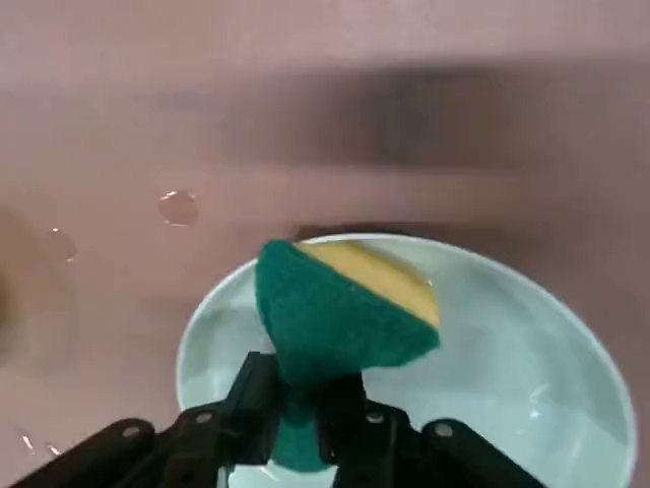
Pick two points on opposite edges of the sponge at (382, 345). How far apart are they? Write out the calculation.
Physical span ≈ 5.4 cm
Opposite edges: (277, 357), (439, 339)
Apparent span = √((439 - 277)² + (357 - 339)²) = 163 px
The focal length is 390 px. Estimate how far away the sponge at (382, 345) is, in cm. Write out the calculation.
Depth = focal length · physical span / apparent span = 390 · 5.4 / 163 = 12.9 cm
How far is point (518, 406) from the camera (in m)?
0.160
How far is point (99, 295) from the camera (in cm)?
19.7
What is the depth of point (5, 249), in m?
0.200
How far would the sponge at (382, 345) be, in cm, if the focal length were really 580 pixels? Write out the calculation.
Depth = focal length · physical span / apparent span = 580 · 5.4 / 163 = 19.2 cm
